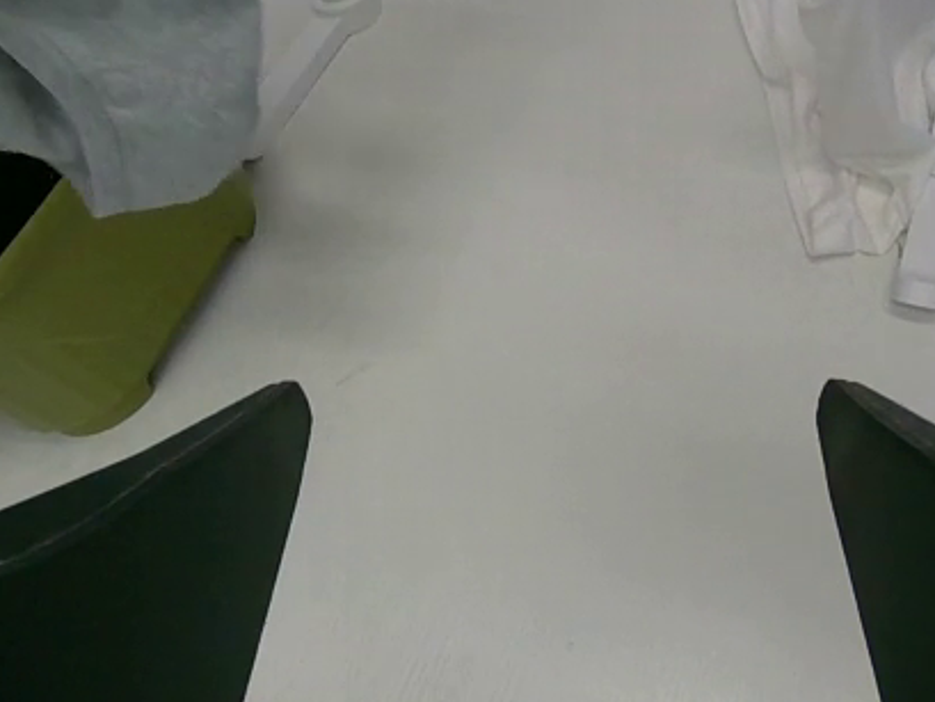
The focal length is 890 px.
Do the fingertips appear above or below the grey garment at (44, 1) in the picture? In the picture, the fingertips are below the grey garment at (44, 1).
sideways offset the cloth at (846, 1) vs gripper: 14.5 centimeters to the right to line up with the cloth at (846, 1).
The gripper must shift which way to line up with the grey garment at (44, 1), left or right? Hmm, left.
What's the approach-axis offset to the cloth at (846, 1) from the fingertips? Something like 32.8 centimeters.
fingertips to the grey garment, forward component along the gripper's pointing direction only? 24.1 centimeters more.
